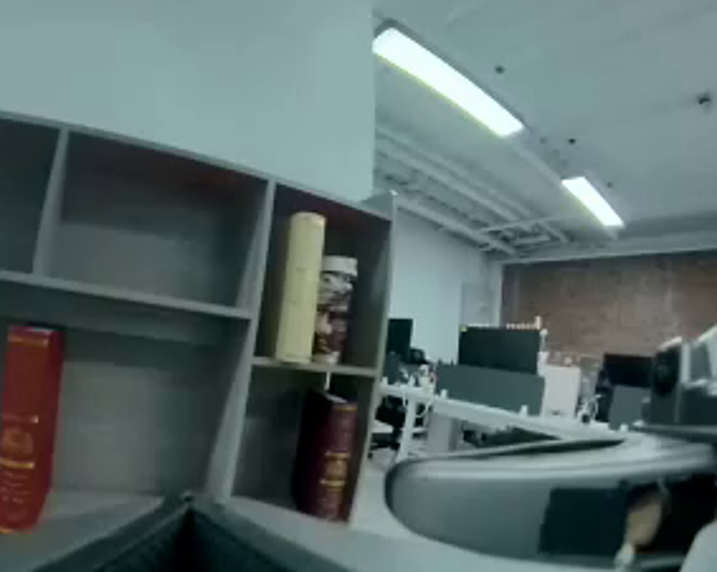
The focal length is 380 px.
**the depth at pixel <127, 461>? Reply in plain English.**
From the viewpoint of this photo, pixel <127, 461> is 0.510 meters away.

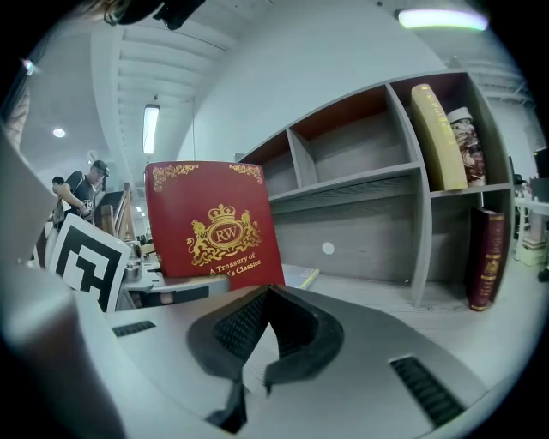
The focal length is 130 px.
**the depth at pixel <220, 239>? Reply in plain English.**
From the viewpoint of this photo, pixel <220, 239> is 0.164 meters away.

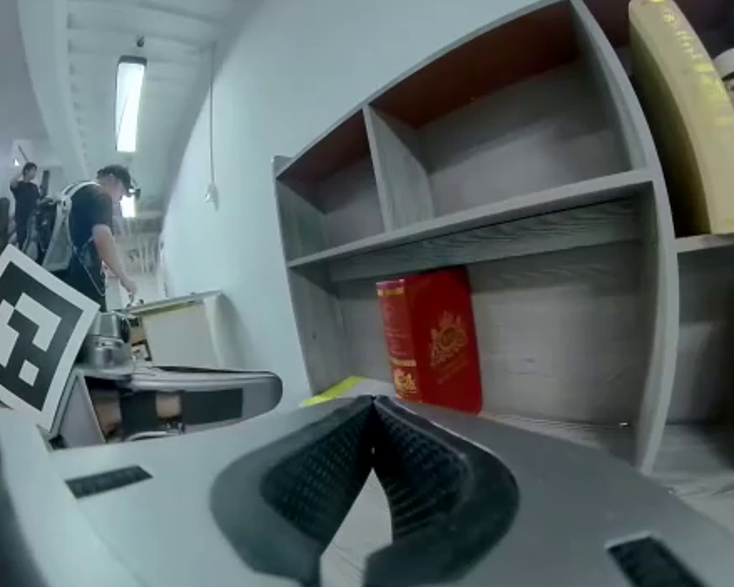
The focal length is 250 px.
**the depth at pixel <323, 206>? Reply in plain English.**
From the viewpoint of this photo, pixel <323, 206> is 0.618 meters away.

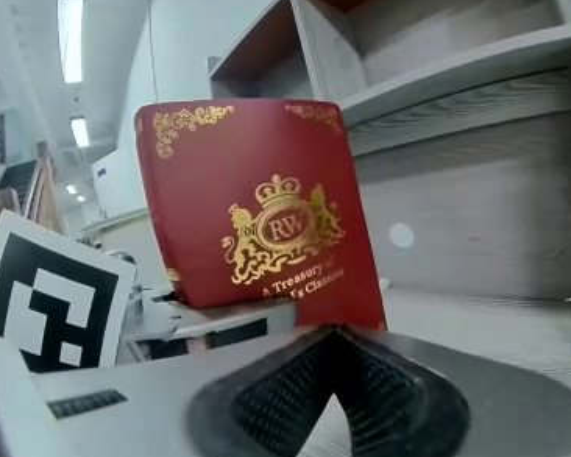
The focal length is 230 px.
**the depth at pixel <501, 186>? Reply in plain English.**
From the viewpoint of this photo, pixel <501, 186> is 0.239 meters away.

